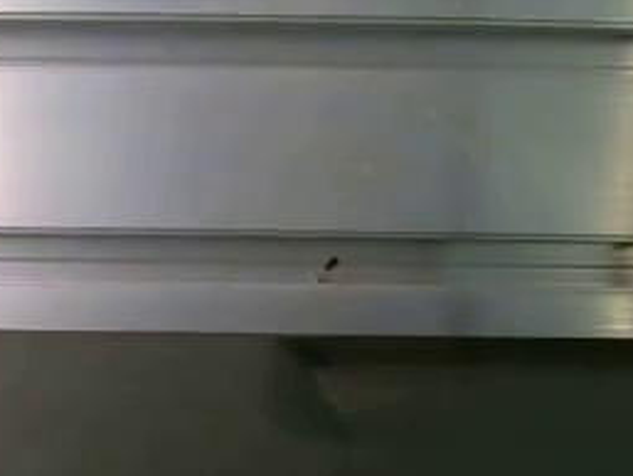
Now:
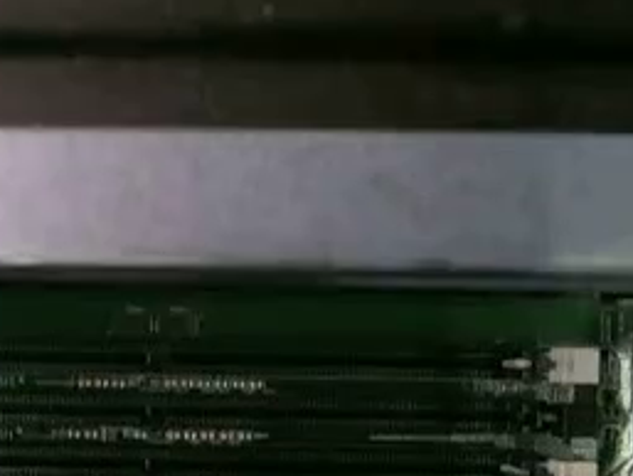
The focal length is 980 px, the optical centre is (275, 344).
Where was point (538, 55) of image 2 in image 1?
moved
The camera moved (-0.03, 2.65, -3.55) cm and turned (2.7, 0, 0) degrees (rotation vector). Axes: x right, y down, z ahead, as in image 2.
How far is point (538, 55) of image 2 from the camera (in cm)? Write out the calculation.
Same point in image 1: it moved, so can't triangulate
Estimated depth ≈ 4.5 cm
